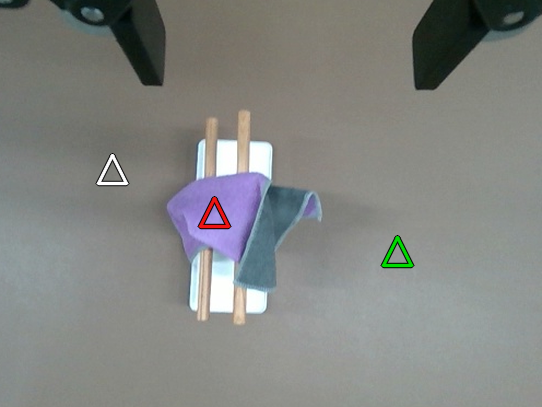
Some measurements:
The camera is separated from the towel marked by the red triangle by 459 millimeters.
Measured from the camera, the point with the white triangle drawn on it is 600 millimeters away.
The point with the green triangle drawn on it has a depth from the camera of 611 millimeters.
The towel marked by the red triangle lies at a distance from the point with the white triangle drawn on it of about 226 millimeters.
